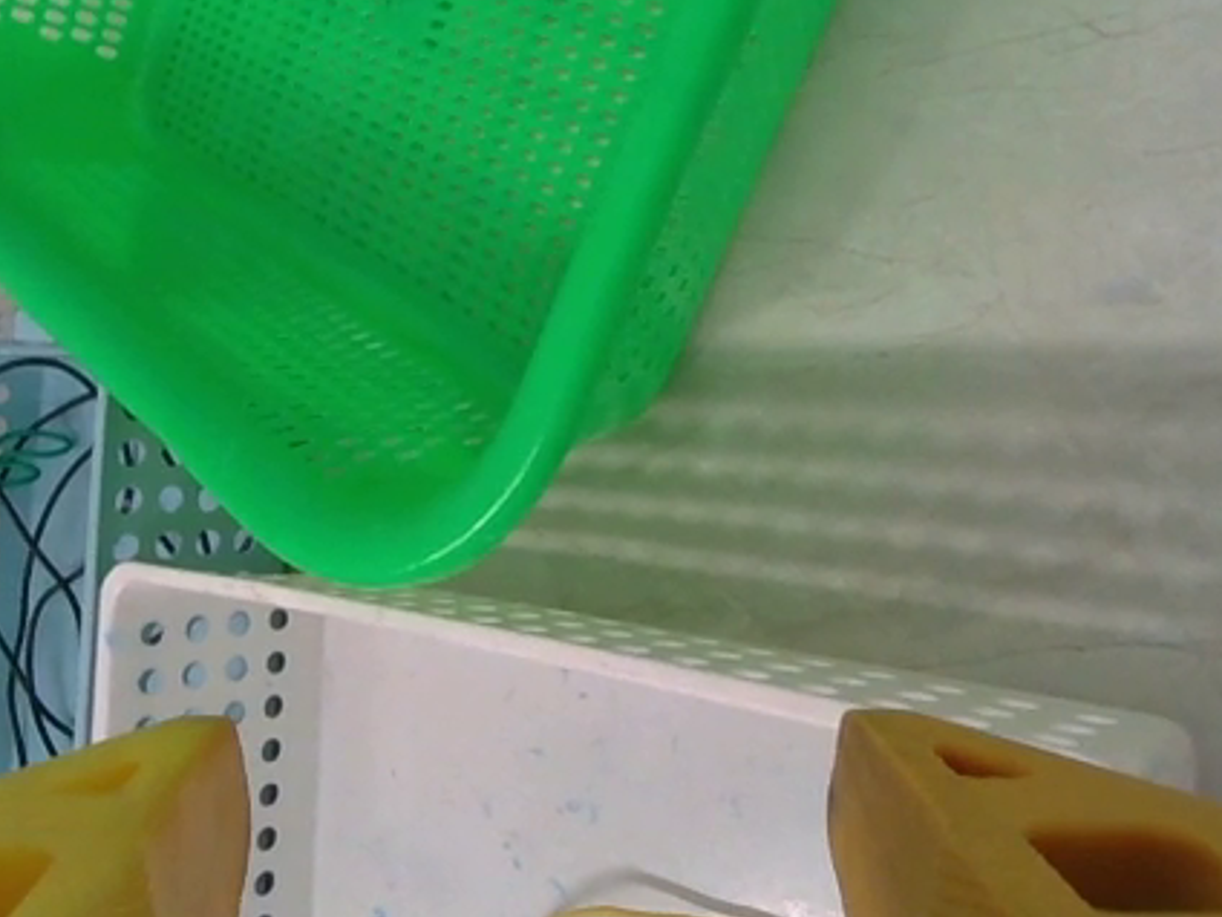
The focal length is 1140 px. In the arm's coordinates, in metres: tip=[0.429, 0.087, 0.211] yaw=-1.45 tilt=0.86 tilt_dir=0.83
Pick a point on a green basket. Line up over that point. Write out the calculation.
Green basket: pixel (367, 1)
Where the gripper would land: (1080, 615)
Gap right in the picture ≈ -0.216 m
Gap up in the picture ≈ 0.209 m
Picture right, in the arm's axes = (cos(yaw), sin(yaw)) = (cos(-1.45), sin(-1.45)) = (0.121, -0.993)
Picture up, in the arm's axes = (-sin(yaw), cos(yaw)) = (0.993, 0.121)
Move = gap right · picture right + gap up · picture up = -0.216 · (0.121, -0.993) + 0.209 · (0.993, 0.121) = (0.181, 0.240) m
New position = tip + move = (0.429, 0.087) + (0.181, 0.240) = (0.610, 0.327) m
Distance to move = √(0.181² + 0.240²) = 0.301 m
Already lined up (within 0.02 m)? 0.301 ≥ 0.02, so no
